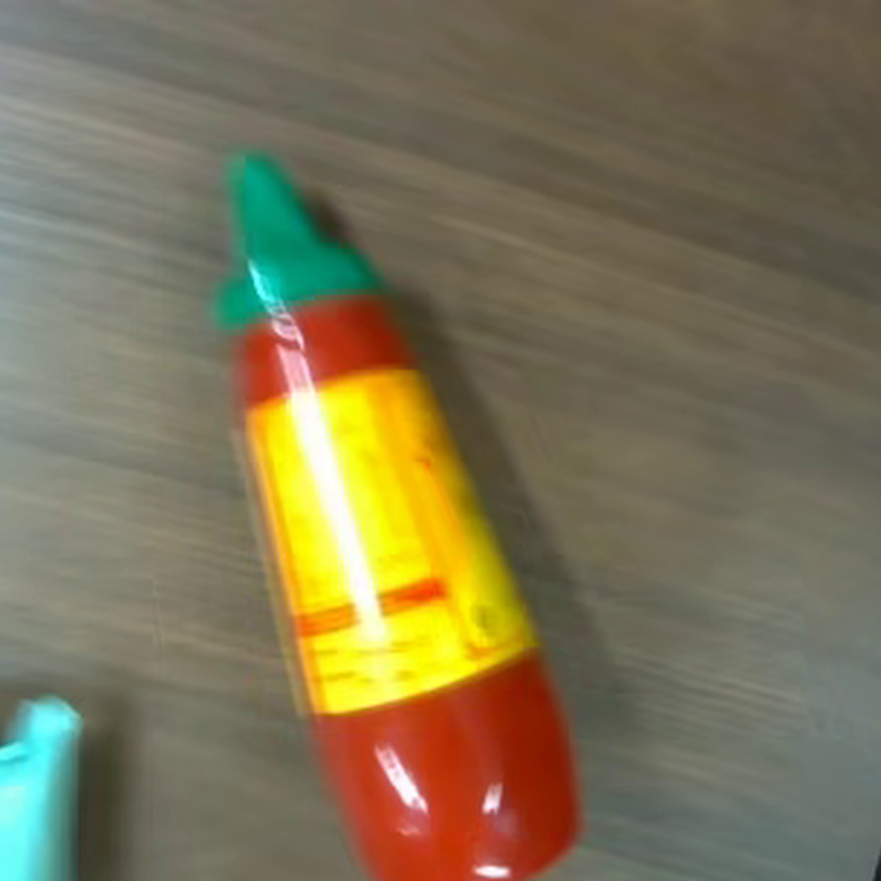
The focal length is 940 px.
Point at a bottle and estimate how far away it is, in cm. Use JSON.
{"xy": [426, 697], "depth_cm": 21.9}
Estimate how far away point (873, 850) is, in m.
0.282
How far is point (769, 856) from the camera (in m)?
0.281
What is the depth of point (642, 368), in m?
0.268
